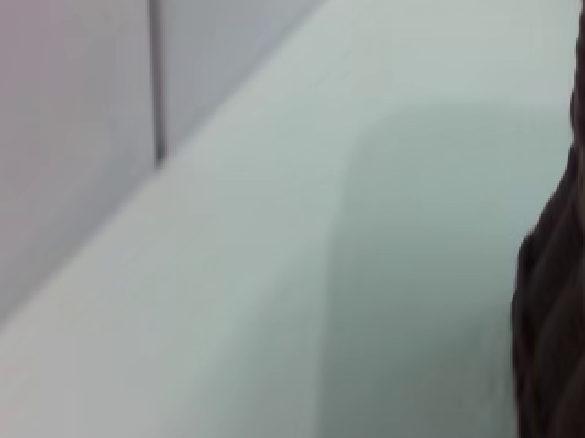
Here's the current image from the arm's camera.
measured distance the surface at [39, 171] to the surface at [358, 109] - 12.3 cm
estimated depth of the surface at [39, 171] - 30.3 cm
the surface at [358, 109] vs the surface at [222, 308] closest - The surface at [222, 308]
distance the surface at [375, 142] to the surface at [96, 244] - 10.0 cm
